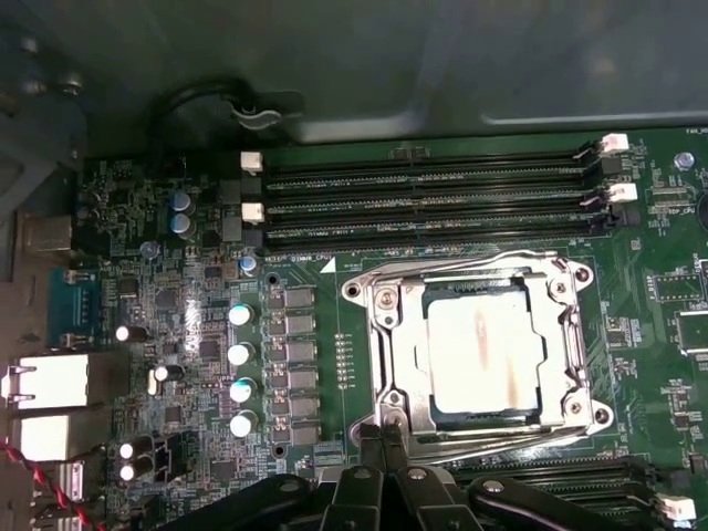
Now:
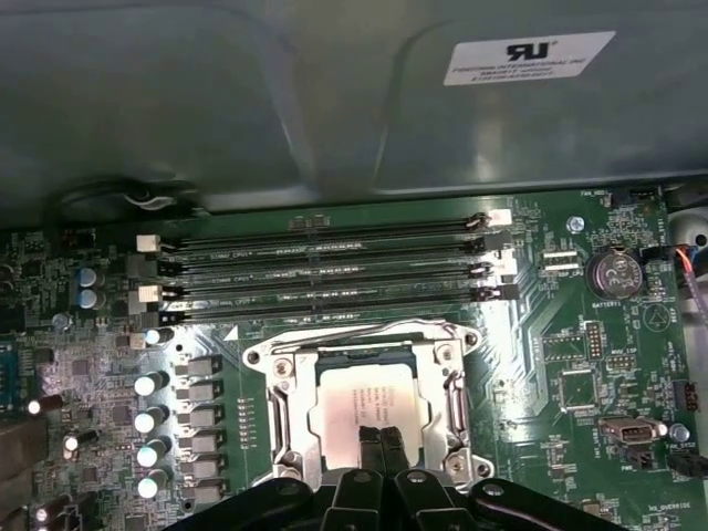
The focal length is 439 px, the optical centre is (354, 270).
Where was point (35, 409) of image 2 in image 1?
[124, 336]
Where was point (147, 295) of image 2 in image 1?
[250, 213]
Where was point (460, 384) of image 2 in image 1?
[575, 319]
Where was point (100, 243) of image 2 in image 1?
[191, 172]
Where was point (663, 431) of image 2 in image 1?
out of view
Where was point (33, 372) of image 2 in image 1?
[117, 303]
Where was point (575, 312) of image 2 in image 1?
[689, 250]
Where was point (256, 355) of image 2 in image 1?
[354, 289]
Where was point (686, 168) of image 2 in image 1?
out of view
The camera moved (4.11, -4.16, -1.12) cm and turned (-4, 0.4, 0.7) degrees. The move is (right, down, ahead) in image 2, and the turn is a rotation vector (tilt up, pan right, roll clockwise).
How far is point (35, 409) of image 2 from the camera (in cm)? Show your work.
In image 1: (124, 336)
Lens distortion: small
Corrected for the turn = (124, 336) rotated by (4, -0.4, -0.7) degrees = (123, 308)
Shift in y = 308 - 409 = -101 px
Pixels from centre = 308 - 270 = 38 px
Depth = (focal length * move down - pixels from centre * move ahead) / shift = (439 * (-4.16) - 38 * (-1.12)) / (-101) = (-1826.24 - (-42.56)) / (-101) = -1783.68 / (-101) = 17.7 cm
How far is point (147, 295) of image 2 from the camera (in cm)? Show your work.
In image 1: (250, 213)
Lens distortion: small
Corrected for the turn = (250, 213) rotated by (4, -0.4, -0.7) degrees = (245, 183)
Shift in y = 183 - 295 = -112 px
Pixels from centre = 183 - 270 = -87 px
Depth = (focal length * move down - pixels from centre * move ahead) / shift = (439 * (-4.16) - (-87) * (-1.12)) / (-112) = (-1826.24 - 97.44) / (-112) = -1923.68 / (-112) = 17.2 cm
